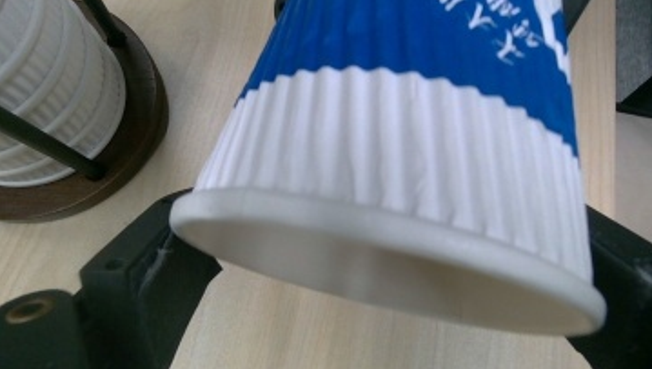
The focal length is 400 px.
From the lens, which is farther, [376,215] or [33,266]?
[33,266]

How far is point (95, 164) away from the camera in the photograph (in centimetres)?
16.2

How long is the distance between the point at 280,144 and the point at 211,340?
142 millimetres

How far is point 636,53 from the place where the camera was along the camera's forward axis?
3.403 ft

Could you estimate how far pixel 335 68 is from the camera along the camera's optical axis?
0.170ft

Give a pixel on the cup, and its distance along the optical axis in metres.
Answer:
(411, 137), 0.048 metres

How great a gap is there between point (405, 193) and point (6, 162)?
156 mm

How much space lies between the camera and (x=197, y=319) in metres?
0.168

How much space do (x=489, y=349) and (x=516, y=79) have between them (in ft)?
0.523

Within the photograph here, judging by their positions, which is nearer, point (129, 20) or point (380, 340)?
point (380, 340)

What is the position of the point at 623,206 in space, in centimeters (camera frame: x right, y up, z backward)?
(20.6, -1.5, -27.0)

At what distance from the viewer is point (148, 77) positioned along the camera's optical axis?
183mm

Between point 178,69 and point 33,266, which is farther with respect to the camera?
point 178,69

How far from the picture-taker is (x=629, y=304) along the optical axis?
6.0 cm

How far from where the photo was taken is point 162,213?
0.081 metres

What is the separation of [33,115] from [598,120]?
261mm

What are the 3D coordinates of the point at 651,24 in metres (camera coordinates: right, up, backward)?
(0.889, 0.437, -1.070)

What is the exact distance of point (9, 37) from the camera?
10.8 centimetres
